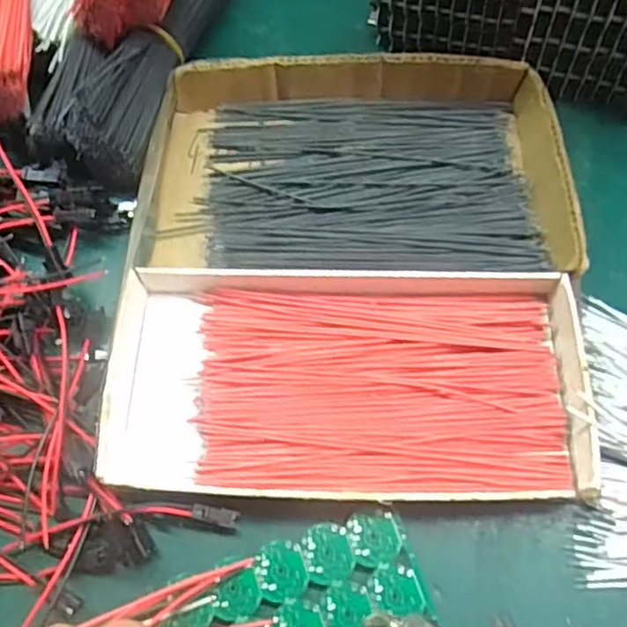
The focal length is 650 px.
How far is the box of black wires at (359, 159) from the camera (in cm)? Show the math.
Edges: (136, 203), (580, 203)
True size ≈ 20.8 cm
Apparent size = 580 − 136 = 444 px
Distance = focal length × true size ÷ apparent size = 650 × 20.8 ÷ 444 = 30.5 cm
